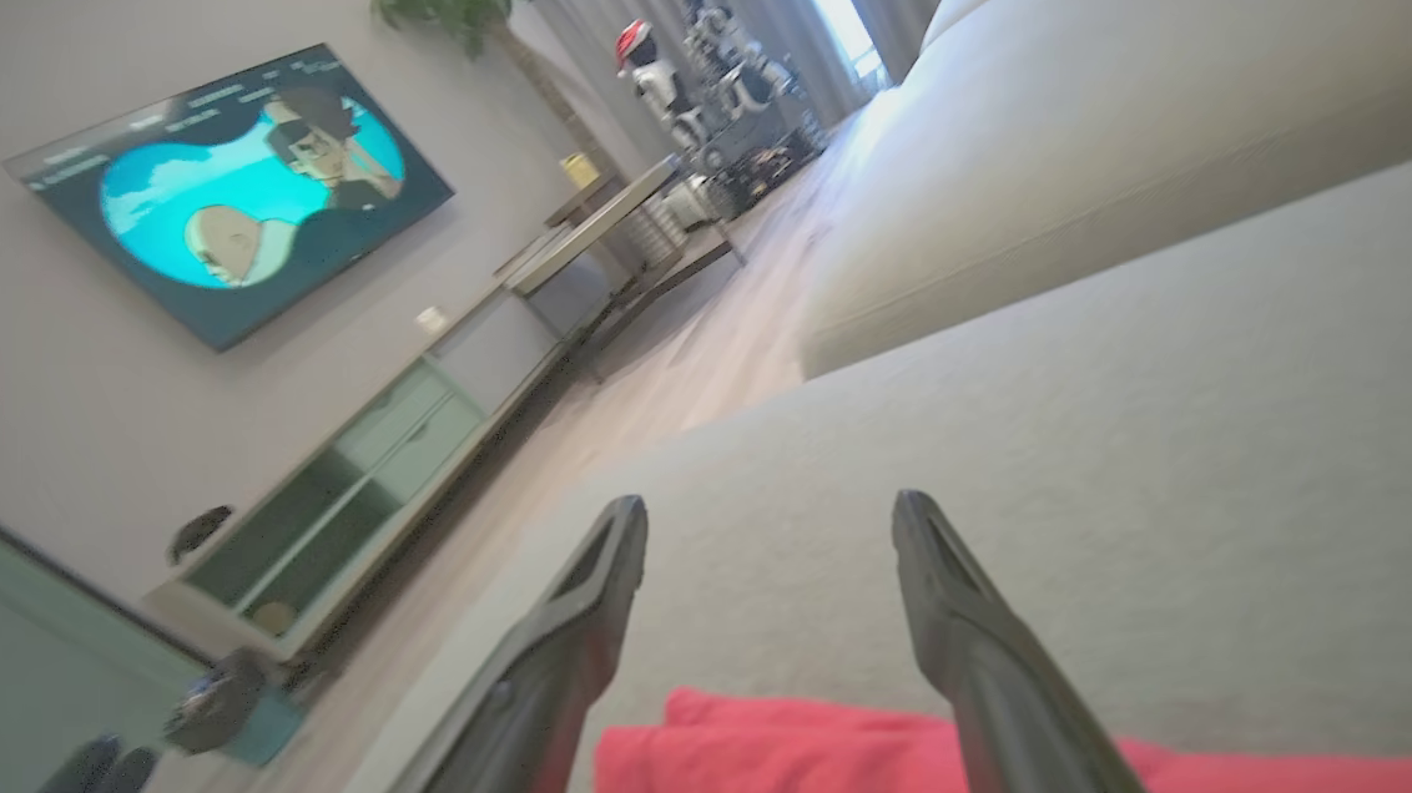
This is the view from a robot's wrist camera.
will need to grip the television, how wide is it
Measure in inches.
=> 30.6
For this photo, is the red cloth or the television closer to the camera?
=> red cloth
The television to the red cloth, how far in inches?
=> 112.4
